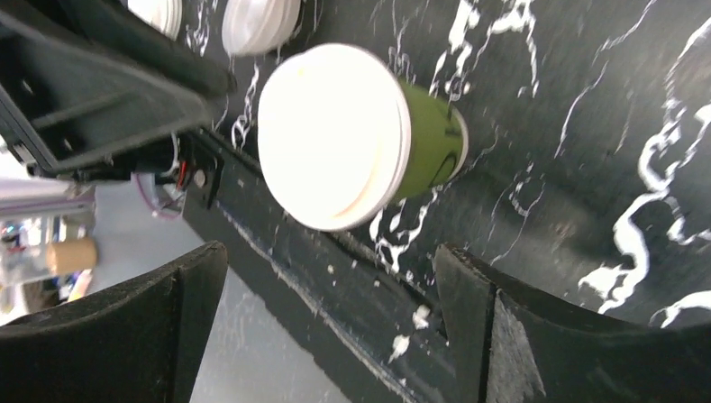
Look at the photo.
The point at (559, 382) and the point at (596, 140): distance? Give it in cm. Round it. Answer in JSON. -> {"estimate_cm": 19}
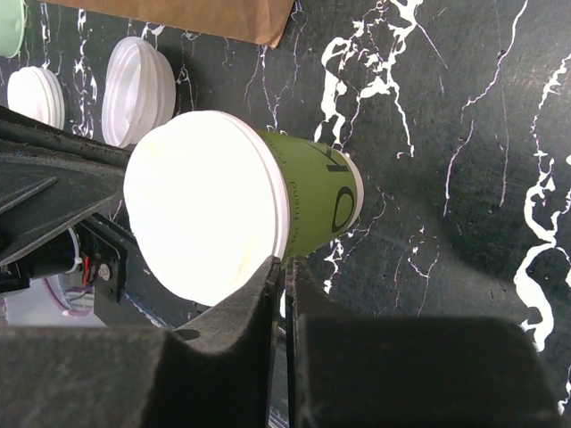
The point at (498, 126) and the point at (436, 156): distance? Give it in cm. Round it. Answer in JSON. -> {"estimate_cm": 3}
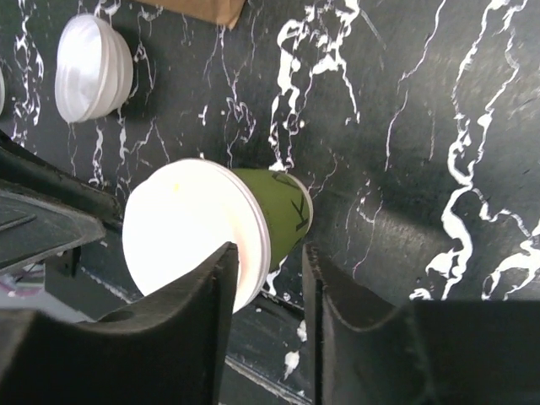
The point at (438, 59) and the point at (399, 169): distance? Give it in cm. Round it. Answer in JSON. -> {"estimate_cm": 7}
